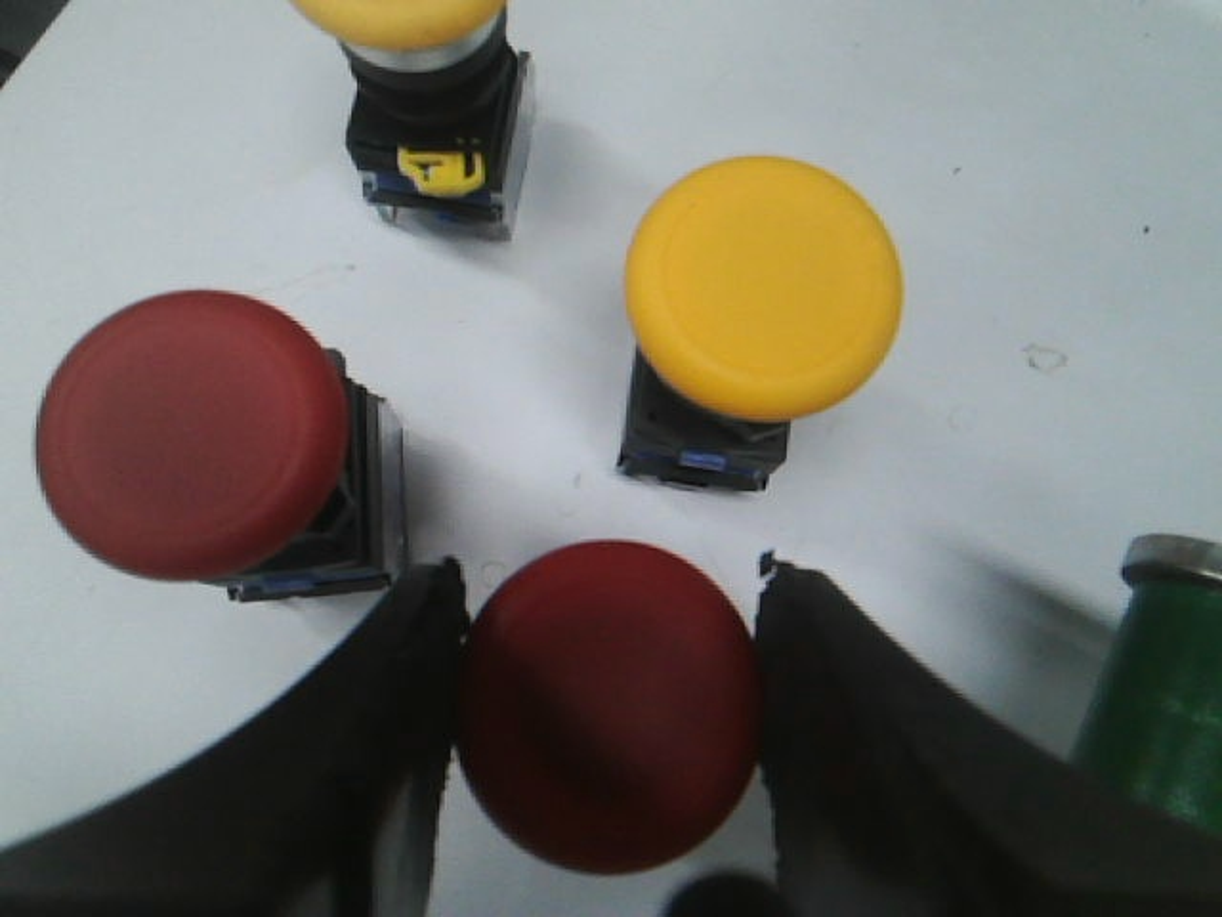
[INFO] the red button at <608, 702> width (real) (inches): 1.4
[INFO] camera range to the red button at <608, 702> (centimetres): 11.2
